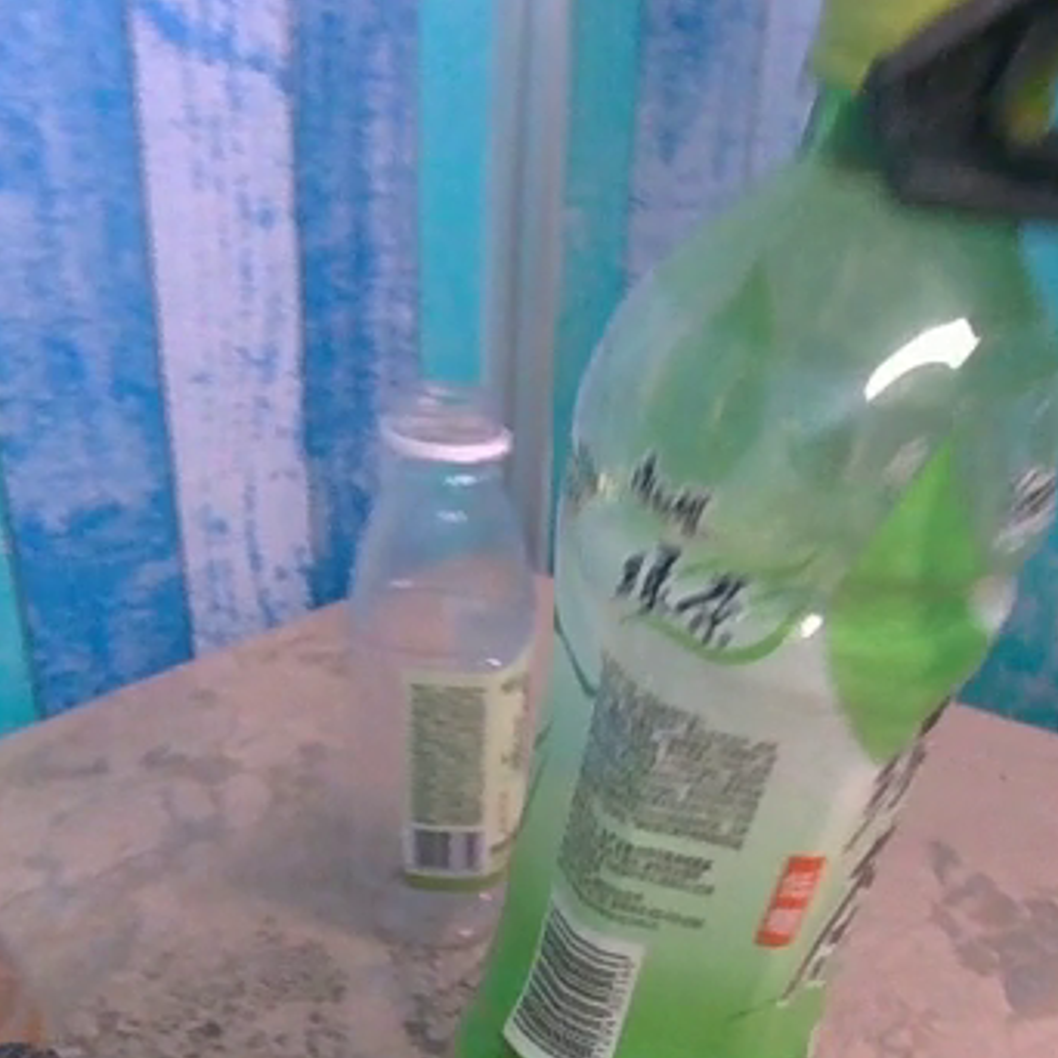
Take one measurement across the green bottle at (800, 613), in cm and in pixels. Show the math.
Physical size ≈ 6.0 cm
Edges: (557, 568), (989, 649)
Size in the image = √((989 - 557)² + (649 - 568)²) = 440 px
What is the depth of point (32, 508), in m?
0.57
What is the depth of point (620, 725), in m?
0.17
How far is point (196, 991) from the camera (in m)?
0.42
